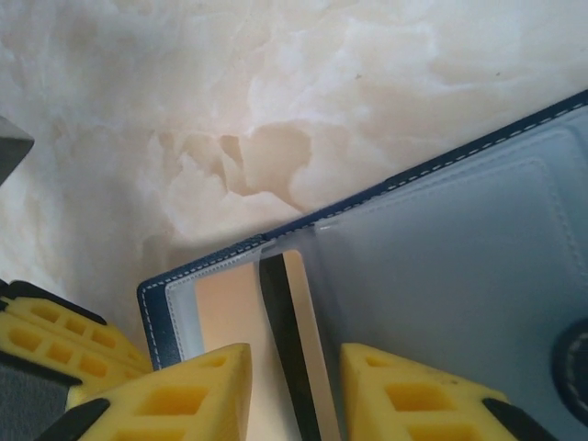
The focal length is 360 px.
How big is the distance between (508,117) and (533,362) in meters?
0.058

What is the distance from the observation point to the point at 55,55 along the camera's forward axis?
0.202 m

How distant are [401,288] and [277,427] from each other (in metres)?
0.051

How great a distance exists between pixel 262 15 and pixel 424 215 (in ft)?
0.289

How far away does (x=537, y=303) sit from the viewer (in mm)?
84

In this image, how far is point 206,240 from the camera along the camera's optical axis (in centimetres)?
14.1

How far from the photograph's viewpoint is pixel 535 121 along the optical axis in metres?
0.083

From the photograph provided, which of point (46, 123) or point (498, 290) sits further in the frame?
point (46, 123)

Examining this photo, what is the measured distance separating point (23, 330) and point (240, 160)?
0.093 metres

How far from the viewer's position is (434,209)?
0.095 m

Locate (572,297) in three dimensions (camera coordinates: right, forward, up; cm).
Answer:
(6.2, 8.0, -1.6)

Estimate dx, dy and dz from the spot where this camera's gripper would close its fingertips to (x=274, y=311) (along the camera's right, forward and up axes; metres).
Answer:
(-0.006, 0.004, 0.012)

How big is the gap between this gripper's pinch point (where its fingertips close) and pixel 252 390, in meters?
0.018

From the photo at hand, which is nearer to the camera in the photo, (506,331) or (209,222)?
(506,331)

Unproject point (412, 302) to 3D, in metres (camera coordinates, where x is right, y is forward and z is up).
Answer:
(0.032, 0.099, -0.022)

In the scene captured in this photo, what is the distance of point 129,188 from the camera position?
16.8 centimetres

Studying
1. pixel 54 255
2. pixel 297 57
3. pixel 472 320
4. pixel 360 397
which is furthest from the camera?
pixel 54 255

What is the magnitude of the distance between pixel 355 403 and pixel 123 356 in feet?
0.346

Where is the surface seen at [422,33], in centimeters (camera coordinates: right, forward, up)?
(3.4, 9.6, 5.1)

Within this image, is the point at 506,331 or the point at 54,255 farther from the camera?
the point at 54,255

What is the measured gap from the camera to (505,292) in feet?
0.286

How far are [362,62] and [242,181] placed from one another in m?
0.056

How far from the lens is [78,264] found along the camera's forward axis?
0.193 m

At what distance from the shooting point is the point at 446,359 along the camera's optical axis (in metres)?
0.095

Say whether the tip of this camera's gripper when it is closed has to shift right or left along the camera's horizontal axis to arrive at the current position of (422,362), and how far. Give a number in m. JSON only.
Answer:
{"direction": "right", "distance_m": 0.034}

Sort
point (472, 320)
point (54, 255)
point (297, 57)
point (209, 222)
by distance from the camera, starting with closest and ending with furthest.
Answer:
1. point (472, 320)
2. point (297, 57)
3. point (209, 222)
4. point (54, 255)

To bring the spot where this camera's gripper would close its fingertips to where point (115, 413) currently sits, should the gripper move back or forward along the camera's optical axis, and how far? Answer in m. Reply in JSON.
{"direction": "back", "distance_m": 0.033}
